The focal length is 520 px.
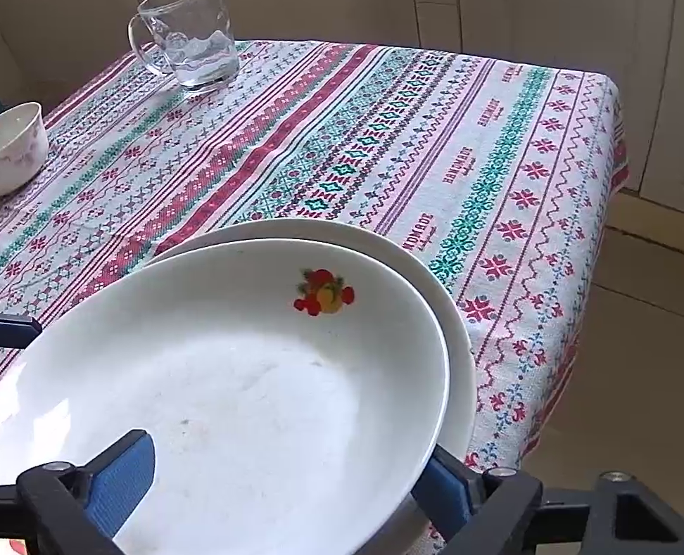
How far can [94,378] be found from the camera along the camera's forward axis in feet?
0.629

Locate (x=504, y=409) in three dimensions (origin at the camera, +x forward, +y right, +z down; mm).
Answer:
(211, 70, 55)

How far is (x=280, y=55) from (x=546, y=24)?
0.572 metres

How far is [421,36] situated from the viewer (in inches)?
37.26

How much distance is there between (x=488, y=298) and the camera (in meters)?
0.252

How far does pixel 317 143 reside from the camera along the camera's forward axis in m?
0.370

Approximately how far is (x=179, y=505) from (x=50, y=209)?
332mm

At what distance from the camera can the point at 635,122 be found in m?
0.832

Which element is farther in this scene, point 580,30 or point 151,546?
point 580,30

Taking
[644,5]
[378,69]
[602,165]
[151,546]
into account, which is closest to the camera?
[151,546]

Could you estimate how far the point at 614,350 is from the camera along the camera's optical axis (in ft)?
2.732

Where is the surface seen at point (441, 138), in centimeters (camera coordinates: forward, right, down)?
(35.1, 7.0, -9.6)

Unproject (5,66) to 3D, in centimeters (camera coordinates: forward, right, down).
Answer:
(158.8, -124.7, -84.7)

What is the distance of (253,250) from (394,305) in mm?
63

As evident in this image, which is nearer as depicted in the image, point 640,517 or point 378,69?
point 640,517

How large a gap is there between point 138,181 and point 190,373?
242mm

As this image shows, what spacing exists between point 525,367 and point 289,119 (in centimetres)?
26.9

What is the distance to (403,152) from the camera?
0.346 m

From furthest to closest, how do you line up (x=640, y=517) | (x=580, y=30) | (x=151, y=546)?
(x=580, y=30)
(x=151, y=546)
(x=640, y=517)

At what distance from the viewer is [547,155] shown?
0.318m

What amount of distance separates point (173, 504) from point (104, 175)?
13.20 inches

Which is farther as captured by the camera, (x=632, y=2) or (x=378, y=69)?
(x=632, y=2)

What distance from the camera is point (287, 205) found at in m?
0.329
